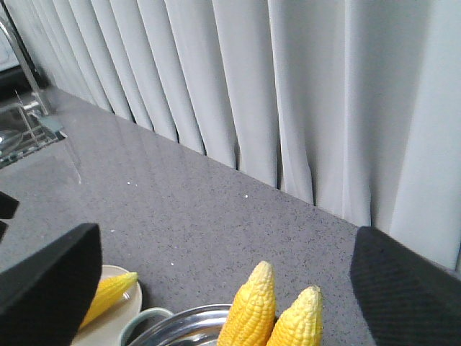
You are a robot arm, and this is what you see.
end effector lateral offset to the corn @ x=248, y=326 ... 0.018 m right.
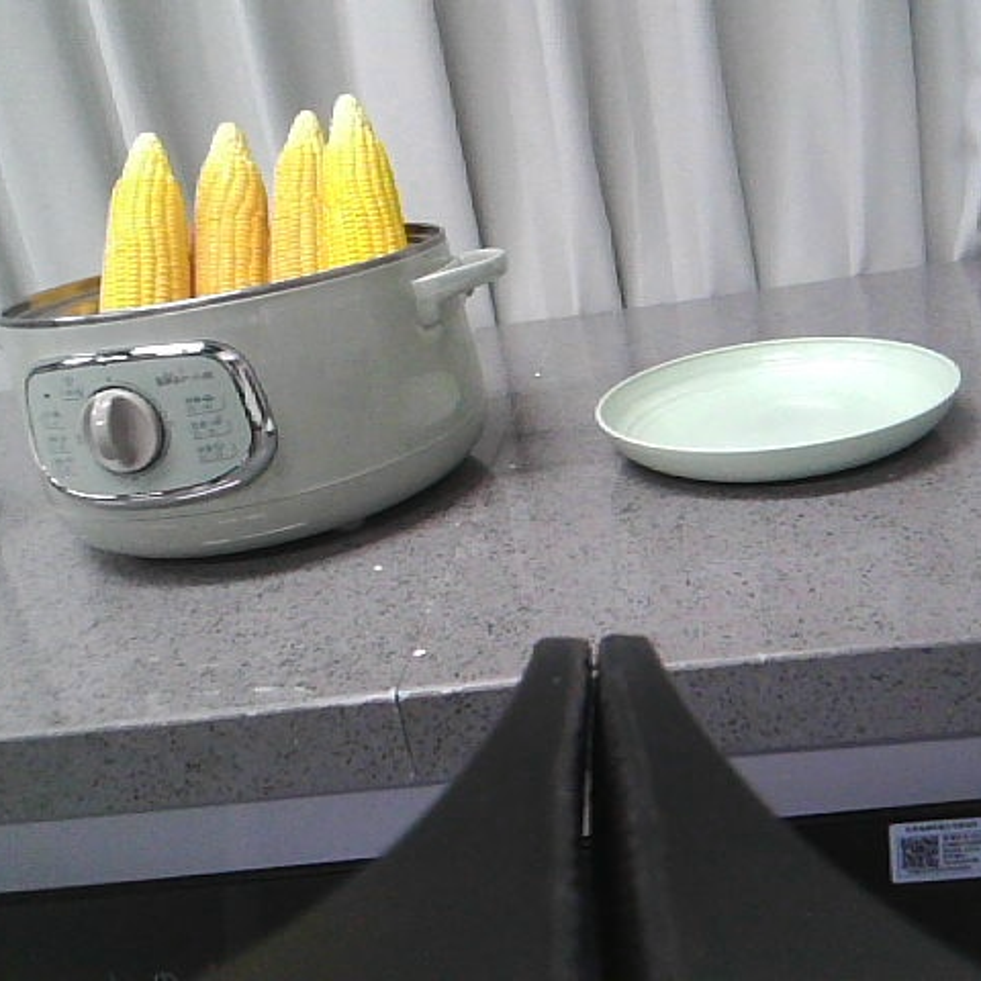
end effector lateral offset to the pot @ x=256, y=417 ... 0.153 m left.
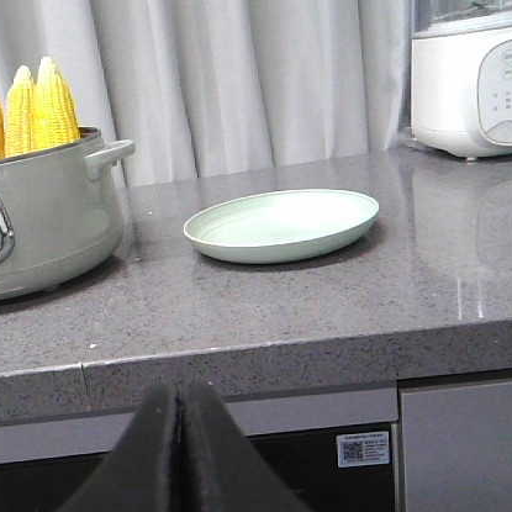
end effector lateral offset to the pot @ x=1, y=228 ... 0.153 m left.
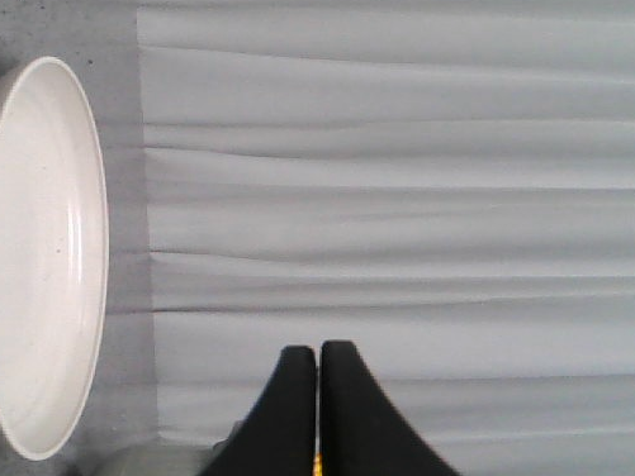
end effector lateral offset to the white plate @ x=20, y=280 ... 0.160 m left.
